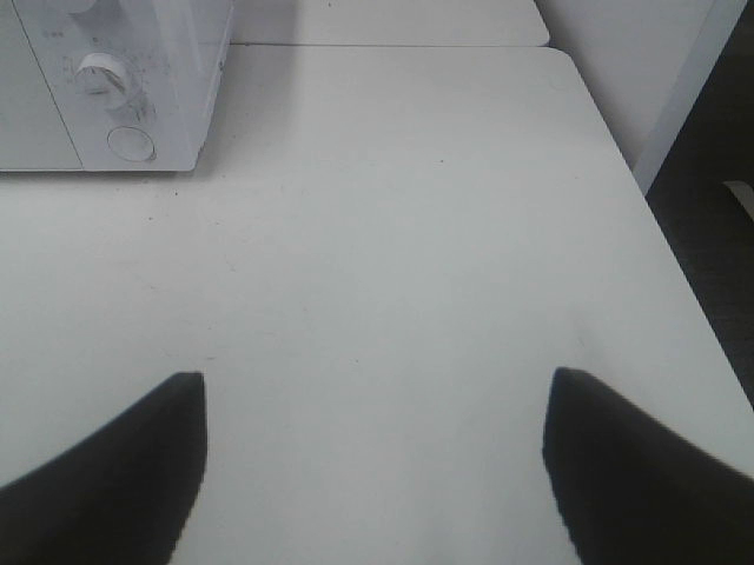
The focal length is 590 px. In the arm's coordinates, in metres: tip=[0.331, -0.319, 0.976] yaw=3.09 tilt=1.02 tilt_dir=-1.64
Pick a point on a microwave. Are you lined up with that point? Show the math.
Microwave: at (111, 77)
Going straight down, the gripper lands: below the picture
Error right in the picture ≈ -0.178 m
Error up in the picture ≈ 0.313 m
Picture right, in the arm's axes = (cos(yaw), sin(yaw)) = (cos(3.09), sin(3.09)) = (-0.999, 0.052)
Picture up, in the arm's axes = (-sin(yaw), cos(yaw)) = (-0.052, -0.999)
Move = error right × picture right + error up × picture up = -0.178 × (-0.999, 0.052) + 0.313 × (-0.052, -0.999) = (0.162, -0.322) m
Target = tip + move = (0.331, -0.319) + (0.162, -0.322) = (0.493, -0.641) m
Distance to move = √(0.162² + (-0.322)²) = 0.360 m
Lined up (within 0.02 m)? 0.360 ≥ 0.02, so no
